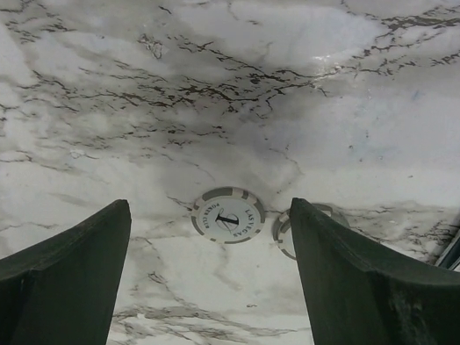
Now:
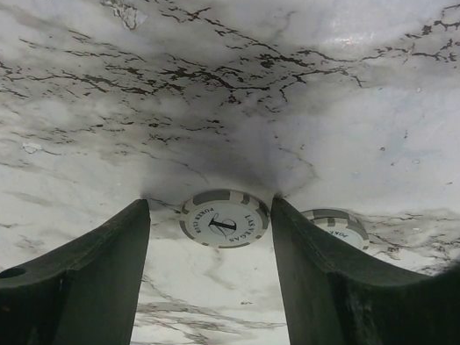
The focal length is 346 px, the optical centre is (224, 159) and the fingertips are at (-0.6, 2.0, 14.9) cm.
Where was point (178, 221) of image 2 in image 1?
[190, 218]
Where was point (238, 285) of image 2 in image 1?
[243, 285]
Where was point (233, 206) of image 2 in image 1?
[235, 201]
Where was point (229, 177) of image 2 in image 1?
[231, 175]
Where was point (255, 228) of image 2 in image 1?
[255, 222]
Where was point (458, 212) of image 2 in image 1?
[424, 203]
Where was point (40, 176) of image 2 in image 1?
[80, 179]
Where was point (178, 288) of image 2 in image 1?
[190, 290]
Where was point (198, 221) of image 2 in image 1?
[207, 216]
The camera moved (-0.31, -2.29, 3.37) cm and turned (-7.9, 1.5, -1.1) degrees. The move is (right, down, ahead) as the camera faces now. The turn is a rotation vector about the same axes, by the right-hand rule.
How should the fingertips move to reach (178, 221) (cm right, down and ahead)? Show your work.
In image 1: (190, 218)
Lens distortion: small
Without the rotation = (190, 218) rotated by (7.9, -1.5, 1.1) degrees = (181, 169)
Disparity in y = 169 - 221 = -52 px
Pixels from centre = 169 - 159 = 10 px
Depth = (focal length · move down - pixels from centre · move ahead) / disparity = (346 · (-2.29) - 10 · 3.37) / (-52) = (-792.34 - 33.7) / (-52) = -826.04 / (-52) = 15.9 cm
Right of the camera = (x - centre x) · depth / focal length = (178 - 224) · 15.9 / 346 = -2.1 cm
Down from the camera = (y - centre y) · depth / focal length = (221 - 159) · 15.9 / 346 = 2.8 cm
Offset = (right, down, depth) - fingertips = (-2.1, 2.8, 15.9) - (-0.6, 2.0, 14.9) = (-1.5, 0.8, 1.0) cm
Is that point where the fingertips would close? maybe
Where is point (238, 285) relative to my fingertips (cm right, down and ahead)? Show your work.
In image 1: (243, 285)
Lens distortion: small
Without the rotation = (243, 285) rotated by (7.9, -1.5, 1.1) degrees = (231, 233)
Disparity in y = 233 - 285 = -52 px
Pixels from centre = 233 - 159 = 74 px
Depth = (focal length · move down - pixels from centre · move ahead) / disparity = (346 · (-2.29) - 74 · 3.37) / (-52) = (-792.34 - 249.38) / (-52) = -1041.72 / (-52) = 20.0 cm
Right of the camera = (x - centre x) · depth / focal length = (238 - 224) · 20.0 / 346 = 0.8 cm
Down from the camera = (y - centre y) · depth / focal length = (285 - 159) · 20.0 / 346 = 7.3 cm
Offset = (right, down, depth) - fingertips = (0.8, 7.3, 20.0) - (-0.6, 2.0, 14.9) = (1.4, 5.3, 5.1) cm
Is that point where the fingertips would close? no
